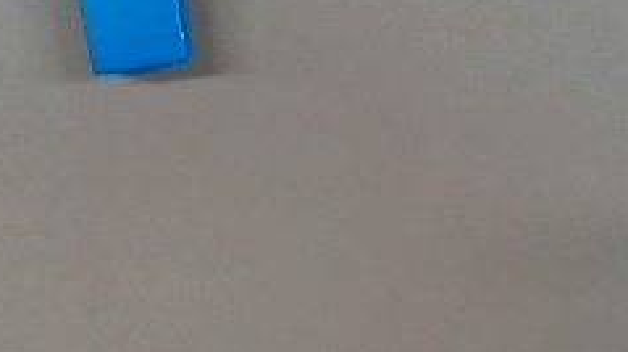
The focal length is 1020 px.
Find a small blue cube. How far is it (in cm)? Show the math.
Pixel: (135, 17)
Endpoints: (86, 27), (184, 12)
Span in the image = √((184 - 86)² + (27 - 12)²) = 99 px
True span ≈ 5.1 cm
Depth = focal length × true span / span in the image = 1020 × 5.1 / 99 = 52.5 cm
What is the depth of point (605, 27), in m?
0.56
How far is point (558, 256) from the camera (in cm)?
60.0
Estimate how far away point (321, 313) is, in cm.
61.0
